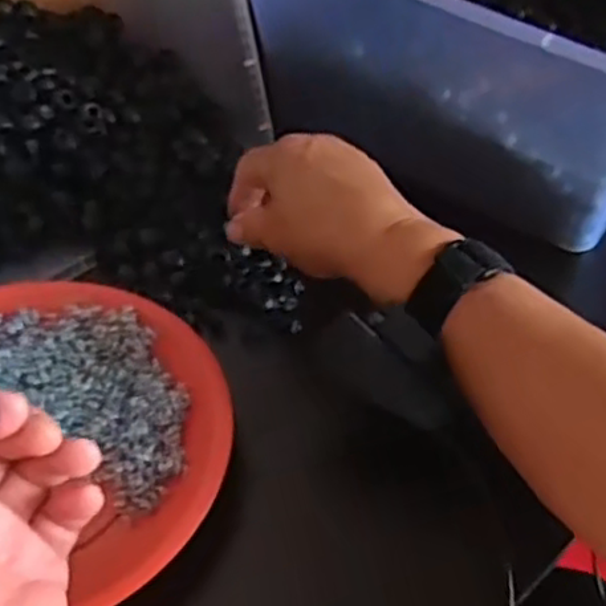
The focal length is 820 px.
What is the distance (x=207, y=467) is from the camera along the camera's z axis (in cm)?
39.1

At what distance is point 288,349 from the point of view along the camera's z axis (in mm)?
467

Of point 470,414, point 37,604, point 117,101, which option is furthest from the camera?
point 117,101

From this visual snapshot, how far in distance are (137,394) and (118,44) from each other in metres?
0.266

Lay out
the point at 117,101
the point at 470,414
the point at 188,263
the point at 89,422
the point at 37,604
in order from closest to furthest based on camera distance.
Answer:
the point at 37,604 → the point at 470,414 → the point at 89,422 → the point at 188,263 → the point at 117,101

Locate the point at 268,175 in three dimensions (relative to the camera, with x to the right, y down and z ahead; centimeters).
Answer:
(-1.7, -6.9, 46.0)

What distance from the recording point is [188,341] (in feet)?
1.414

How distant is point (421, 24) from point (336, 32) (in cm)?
6.2

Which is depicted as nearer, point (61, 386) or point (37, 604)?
point (37, 604)

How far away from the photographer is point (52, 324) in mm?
456

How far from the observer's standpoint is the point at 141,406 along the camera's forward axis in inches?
16.59

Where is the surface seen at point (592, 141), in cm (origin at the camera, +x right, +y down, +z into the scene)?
(16.3, -9.1, 45.3)

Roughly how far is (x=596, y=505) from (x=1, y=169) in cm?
38.9

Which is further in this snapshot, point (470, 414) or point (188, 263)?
point (188, 263)

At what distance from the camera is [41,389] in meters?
0.434

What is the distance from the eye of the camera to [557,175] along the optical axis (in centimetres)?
48.1

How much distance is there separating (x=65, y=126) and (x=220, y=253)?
0.423 feet

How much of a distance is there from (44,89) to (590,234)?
354mm

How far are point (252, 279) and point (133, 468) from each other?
0.134 meters

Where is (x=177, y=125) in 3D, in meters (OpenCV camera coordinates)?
(-0.080, -0.115, 0.562)

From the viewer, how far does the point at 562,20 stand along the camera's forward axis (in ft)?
1.811

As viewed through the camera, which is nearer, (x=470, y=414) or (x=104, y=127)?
(x=470, y=414)

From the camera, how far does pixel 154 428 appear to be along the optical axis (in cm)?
41.6
